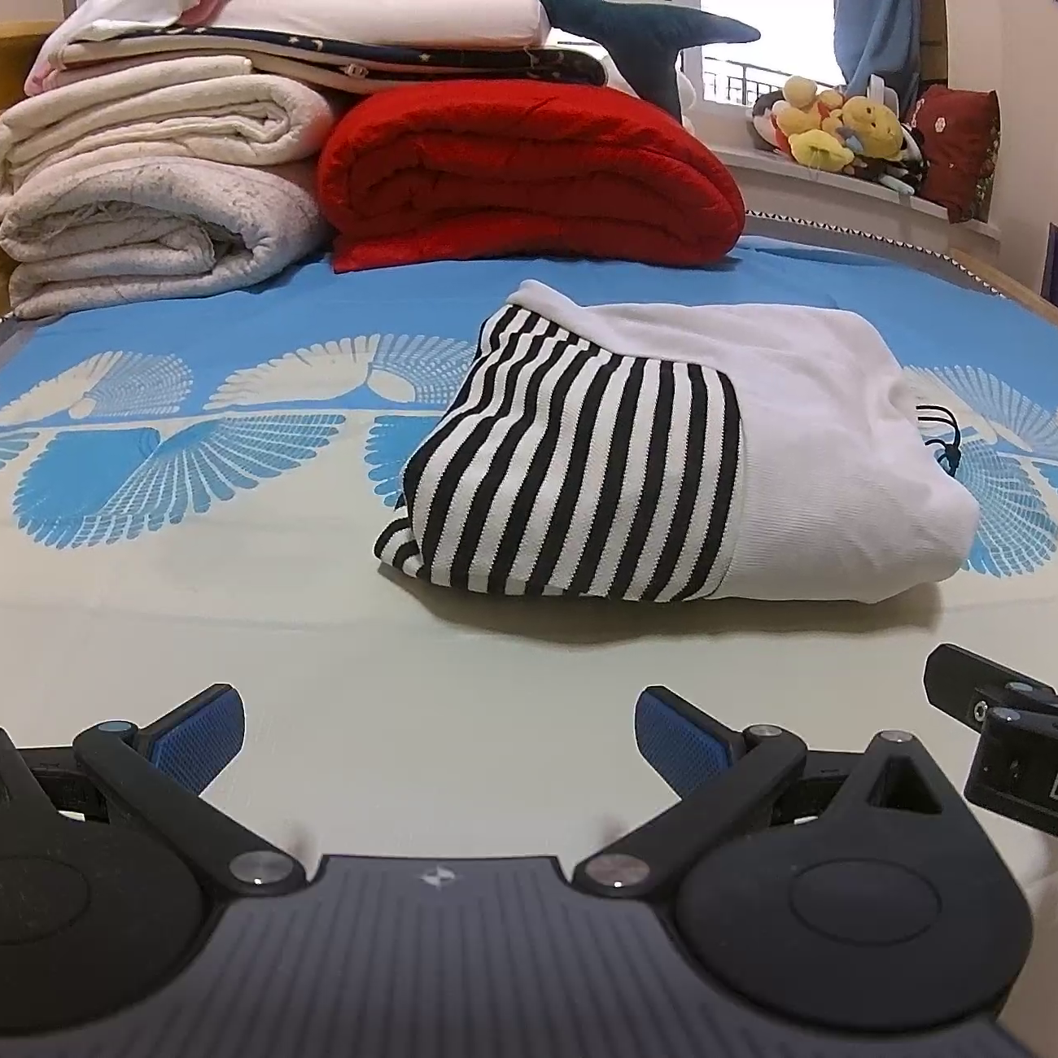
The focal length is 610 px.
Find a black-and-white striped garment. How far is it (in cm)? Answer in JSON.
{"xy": [579, 468], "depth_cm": 24.6}
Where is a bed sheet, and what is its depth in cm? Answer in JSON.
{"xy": [150, 512], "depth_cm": 34.9}
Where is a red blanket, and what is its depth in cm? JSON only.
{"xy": [457, 170], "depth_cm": 63.3}
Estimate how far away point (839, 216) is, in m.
0.979
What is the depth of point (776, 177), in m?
0.959
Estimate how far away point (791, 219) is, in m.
0.986
